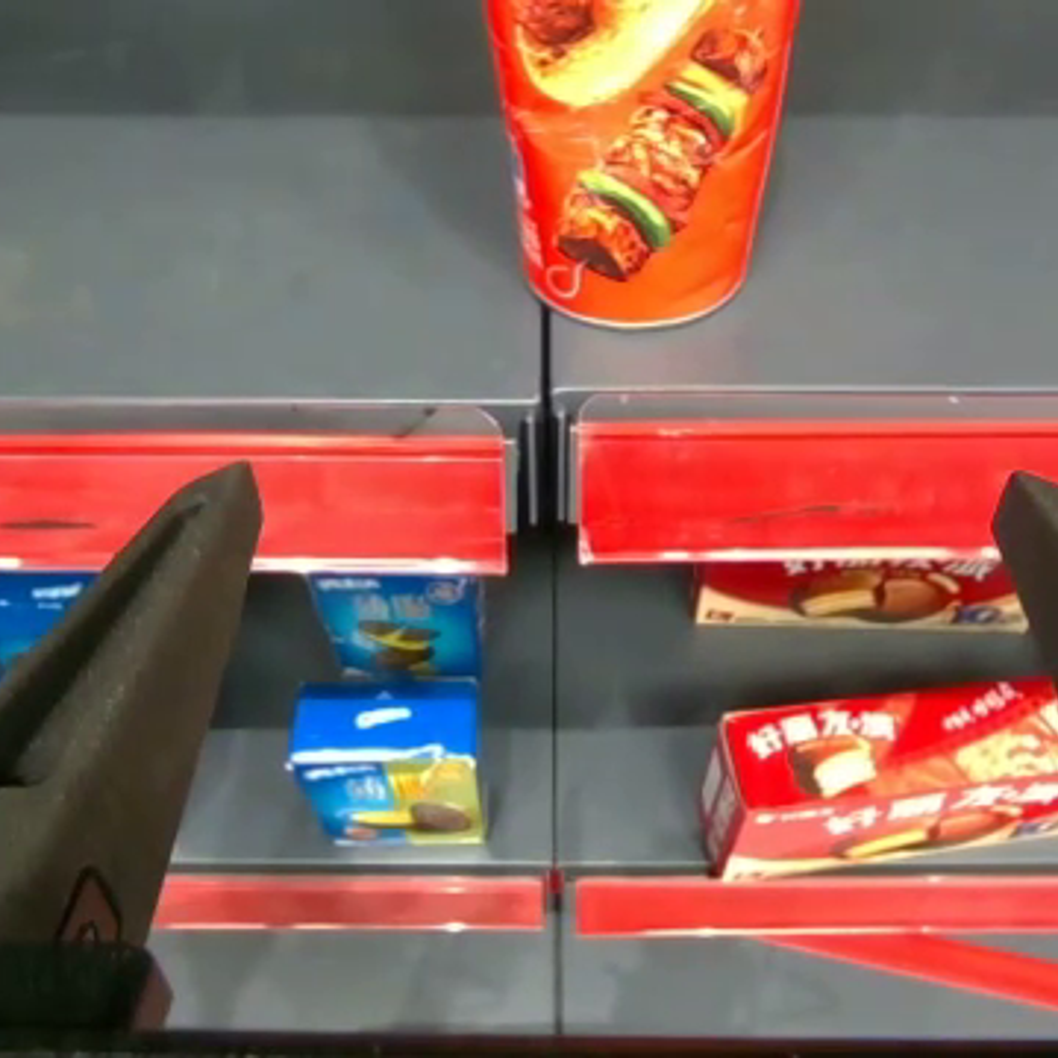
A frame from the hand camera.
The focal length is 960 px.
<question>Is a finger opening of 0.05 meters wide enough for the blue box @ (383, 739)?</question>
<answer>No</answer>
<question>which direction does the blue box @ (383, 739) need to be dragged to reach the red box @ (853, 780), right or left?</question>
<answer>right</answer>
